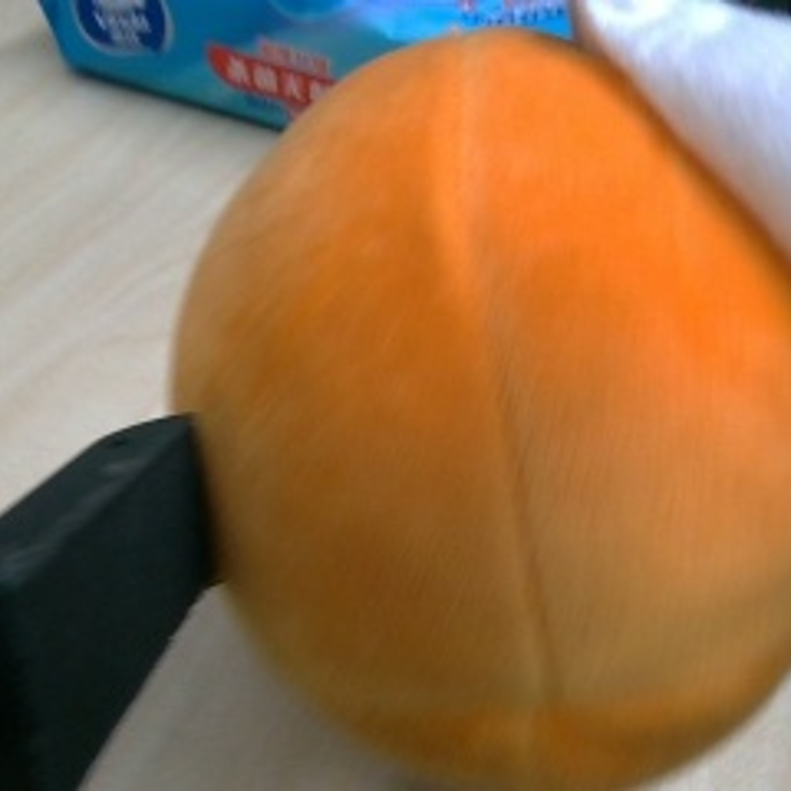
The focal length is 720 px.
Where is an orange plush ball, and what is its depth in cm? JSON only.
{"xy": [538, 403], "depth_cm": 6.6}
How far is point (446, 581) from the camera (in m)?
0.072
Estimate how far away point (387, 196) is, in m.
0.071
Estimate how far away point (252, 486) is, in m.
0.079
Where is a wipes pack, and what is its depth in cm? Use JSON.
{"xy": [238, 57], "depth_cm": 23.7}
